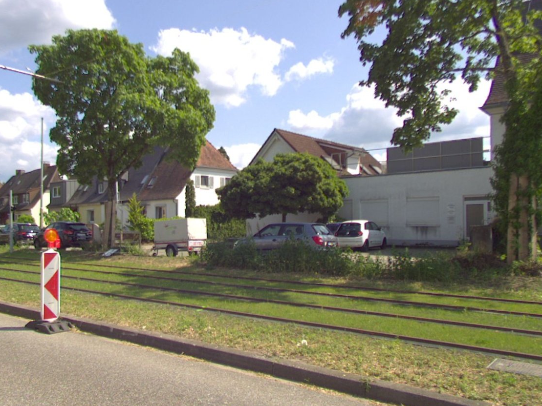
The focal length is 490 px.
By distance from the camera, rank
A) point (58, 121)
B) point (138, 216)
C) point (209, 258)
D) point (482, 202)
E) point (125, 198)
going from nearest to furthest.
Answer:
point (209, 258) < point (58, 121) < point (482, 202) < point (138, 216) < point (125, 198)

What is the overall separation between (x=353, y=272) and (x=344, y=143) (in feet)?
75.0

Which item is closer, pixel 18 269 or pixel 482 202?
pixel 18 269

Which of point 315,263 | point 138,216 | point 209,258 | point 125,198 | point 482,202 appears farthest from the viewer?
point 125,198

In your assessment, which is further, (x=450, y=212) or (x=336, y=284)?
(x=450, y=212)

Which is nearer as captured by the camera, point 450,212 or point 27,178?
point 450,212

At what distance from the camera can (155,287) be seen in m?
10.7

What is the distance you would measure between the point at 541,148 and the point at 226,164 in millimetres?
32760

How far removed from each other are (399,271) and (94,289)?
766 centimetres

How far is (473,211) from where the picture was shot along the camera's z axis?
2687 cm

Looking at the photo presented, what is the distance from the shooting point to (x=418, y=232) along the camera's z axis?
92.7ft

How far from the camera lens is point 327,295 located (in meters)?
9.64

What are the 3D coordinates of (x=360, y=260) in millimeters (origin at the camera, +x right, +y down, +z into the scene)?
(2388, 1535, 13655)

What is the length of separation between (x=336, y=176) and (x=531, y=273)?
17.6 metres

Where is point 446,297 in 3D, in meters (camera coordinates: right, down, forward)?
(3.19, 1.71, 9.47)

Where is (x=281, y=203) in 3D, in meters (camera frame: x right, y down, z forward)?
(0.50, 0.04, 26.11)

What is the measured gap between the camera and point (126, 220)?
43.4 m

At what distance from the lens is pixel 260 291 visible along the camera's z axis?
411 inches

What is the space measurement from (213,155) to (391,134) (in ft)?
96.0

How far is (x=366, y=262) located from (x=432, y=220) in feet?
51.1

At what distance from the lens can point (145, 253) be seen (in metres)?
19.4

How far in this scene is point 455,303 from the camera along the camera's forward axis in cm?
874

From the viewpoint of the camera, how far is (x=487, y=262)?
1297cm
